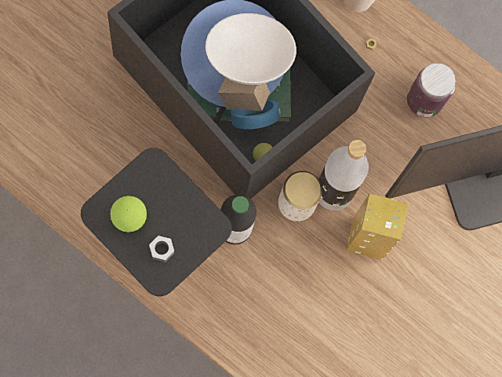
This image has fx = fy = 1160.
### How far off is the jar at x=431, y=89 from whoever took this picture?
A. 417 cm
B. 222 cm
B

### What depth would a depth sensor at the camera report for the box at x=376, y=226?
A. 74 cm
B. 348 cm
C. 124 cm
D. 208 cm
D

### How far from the jar at x=431, y=89 is the box at x=376, y=226?
A. 32 cm
B. 17 cm
C. 9 cm
A

### How far into the scene is the bottle at x=343, y=175, counting from the camera?
A. 207 cm
B. 107 cm
A

### i need the depth for point x=322, y=298
A. 223 cm
B. 429 cm
A

### Less than 430 cm from the camera: is that where point x=363, y=278 is?
A. No
B. Yes
B

